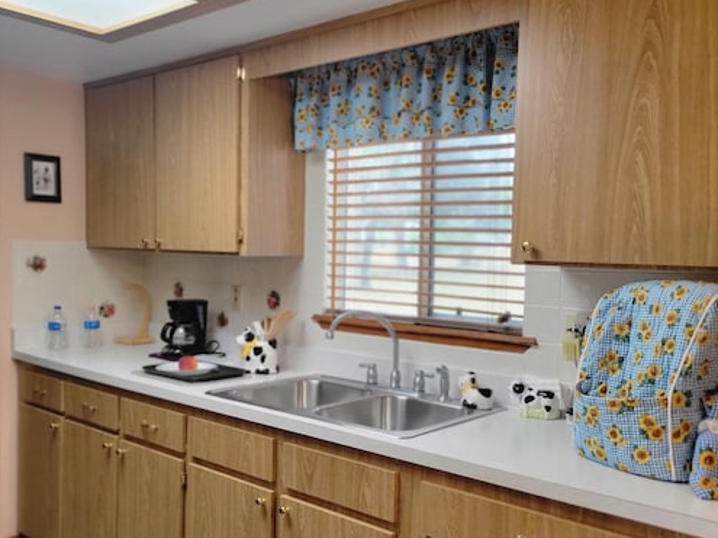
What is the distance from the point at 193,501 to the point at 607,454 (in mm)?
1378

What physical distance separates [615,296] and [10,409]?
2681mm

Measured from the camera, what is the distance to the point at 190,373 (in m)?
2.60

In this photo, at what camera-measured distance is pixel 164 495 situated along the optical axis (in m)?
2.43

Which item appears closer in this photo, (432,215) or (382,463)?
(382,463)

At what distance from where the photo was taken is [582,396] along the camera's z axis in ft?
5.30

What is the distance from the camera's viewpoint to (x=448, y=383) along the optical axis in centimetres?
235

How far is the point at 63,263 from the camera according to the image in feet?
10.9

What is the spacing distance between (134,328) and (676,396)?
279cm

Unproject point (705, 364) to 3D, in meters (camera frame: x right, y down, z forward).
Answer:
(0.70, 0.19, 1.43)

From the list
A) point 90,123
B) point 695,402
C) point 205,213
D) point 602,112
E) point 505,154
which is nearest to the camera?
point 695,402

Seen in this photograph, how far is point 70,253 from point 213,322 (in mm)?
763

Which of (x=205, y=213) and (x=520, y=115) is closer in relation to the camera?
(x=520, y=115)

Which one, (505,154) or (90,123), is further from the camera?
(90,123)

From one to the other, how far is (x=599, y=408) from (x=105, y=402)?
1.86m

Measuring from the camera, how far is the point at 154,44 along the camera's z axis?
2.72m

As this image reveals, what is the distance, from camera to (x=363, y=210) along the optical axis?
2.78m

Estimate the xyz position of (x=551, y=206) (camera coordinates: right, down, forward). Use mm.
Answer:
(493, -159, 1832)

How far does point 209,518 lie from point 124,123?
5.90ft

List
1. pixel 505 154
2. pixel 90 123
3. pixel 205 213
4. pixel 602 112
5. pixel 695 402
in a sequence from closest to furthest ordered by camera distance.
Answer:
pixel 695 402 → pixel 602 112 → pixel 505 154 → pixel 205 213 → pixel 90 123

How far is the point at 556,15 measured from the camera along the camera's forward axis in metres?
1.82

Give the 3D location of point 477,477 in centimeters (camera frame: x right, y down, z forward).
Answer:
(27, 47, 159)

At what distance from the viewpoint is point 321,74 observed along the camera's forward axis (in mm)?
2710
